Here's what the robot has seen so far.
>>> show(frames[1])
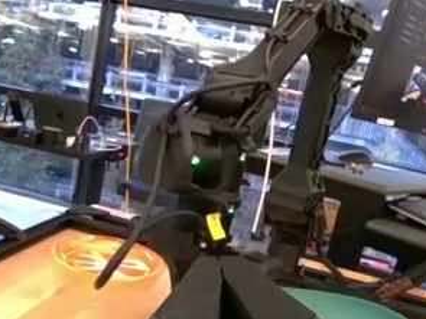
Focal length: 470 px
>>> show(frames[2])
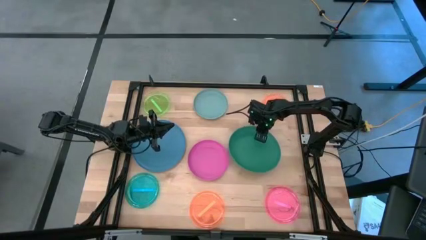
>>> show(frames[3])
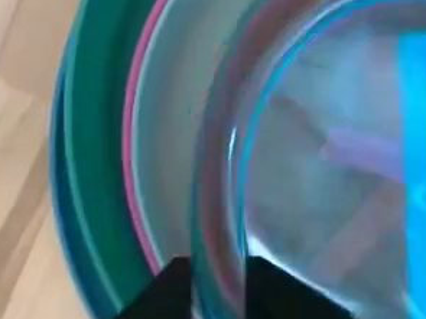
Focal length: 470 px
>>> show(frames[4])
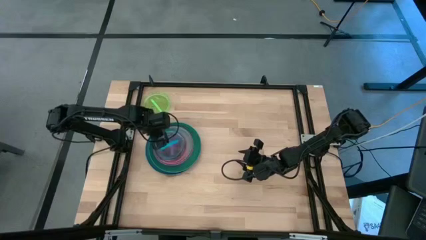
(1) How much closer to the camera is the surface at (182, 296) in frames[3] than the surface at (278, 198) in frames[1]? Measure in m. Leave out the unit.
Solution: 0.62
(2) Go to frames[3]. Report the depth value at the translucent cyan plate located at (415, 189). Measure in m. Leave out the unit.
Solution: 0.17
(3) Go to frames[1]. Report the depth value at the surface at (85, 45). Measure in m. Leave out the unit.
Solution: 3.51
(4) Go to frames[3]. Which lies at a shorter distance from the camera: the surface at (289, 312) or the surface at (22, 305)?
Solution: surface at (289, 312)
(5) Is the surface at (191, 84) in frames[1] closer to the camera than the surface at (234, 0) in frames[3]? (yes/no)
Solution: no
